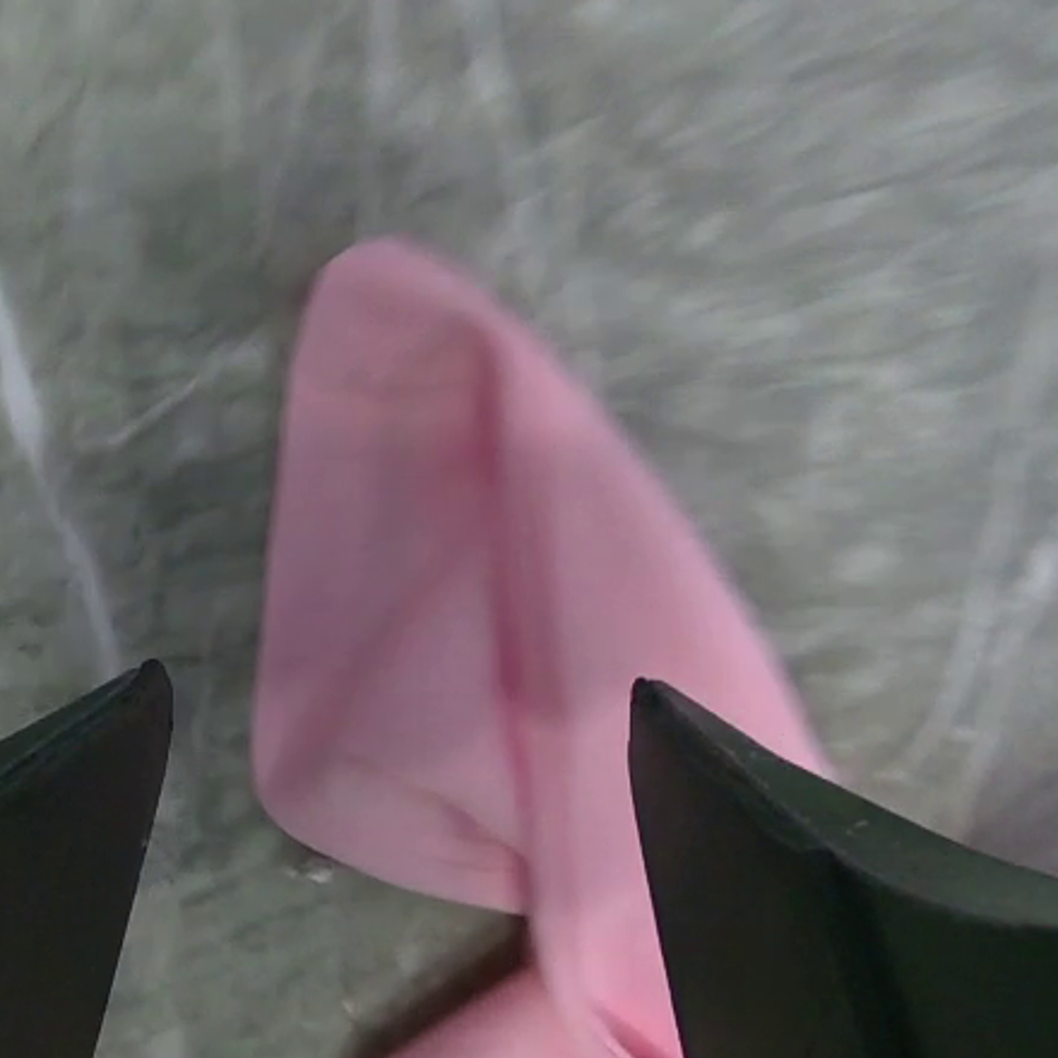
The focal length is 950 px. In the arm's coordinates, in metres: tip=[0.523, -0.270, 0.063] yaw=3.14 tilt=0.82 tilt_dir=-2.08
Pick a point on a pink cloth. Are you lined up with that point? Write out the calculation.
Pink cloth: pixel (482, 566)
Going straight down, the gripper lands at: (314, 639)
Offset right in the picture: about 0.034 m
Offset up in the picture: about 0.013 m
Picture right, in the arm's axes = (cos(yaw), sin(yaw)) = (cos(3.14), sin(3.14)) = (-1.000, 0.002)
Picture up, in the arm's axes = (-sin(yaw), cos(yaw)) = (-0.002, -1.000)
Move = offset right * picture right + offset up * picture up = 0.034 * (-1.000, 0.002) + 0.013 * (-0.002, -1.000) = (-0.034, -0.013) m
Target = tip + move = (0.523, -0.270) + (-0.034, -0.013) = (0.489, -0.283) m
Distance to move = sqrt((-0.034)^2 + (-0.013)^2) = 0.036 m
Lined up (within 0.02 m)? 0.036 >= 0.02, so no
